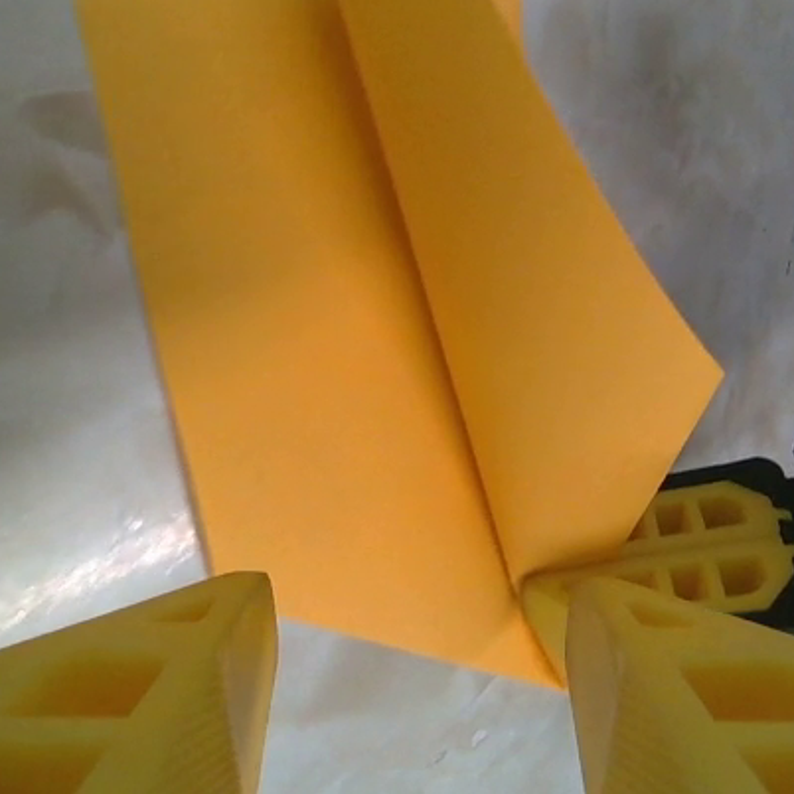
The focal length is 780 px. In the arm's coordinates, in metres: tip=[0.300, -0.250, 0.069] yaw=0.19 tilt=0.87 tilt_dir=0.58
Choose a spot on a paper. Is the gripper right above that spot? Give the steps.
Paper: at (263, 107)
Where the gripper would land: (185, 500)
Offset right in the picture ~ 0.016 m
Offset up in the picture ~ 0.065 m
Picture right, in the arm's axes = (cos(yaw), sin(yaw)) = (cos(0.19), sin(0.19)) = (0.982, 0.189)
Picture up, in the arm's axes = (-sin(yaw), cos(yaw)) = (-0.189, 0.982)
Move = offset right * picture right + offset up * picture up = 0.016 * (0.982, 0.189) + 0.065 * (-0.189, 0.982) = (0.003, 0.067) m
Goal = tip + move = (0.300, -0.250) + (0.003, 0.067) = (0.303, -0.183) m
Distance to move = sqrt(0.003**2 + 0.067**2) = 0.067 m
Lined up (within 0.02 m)? 0.067 >= 0.02, so no
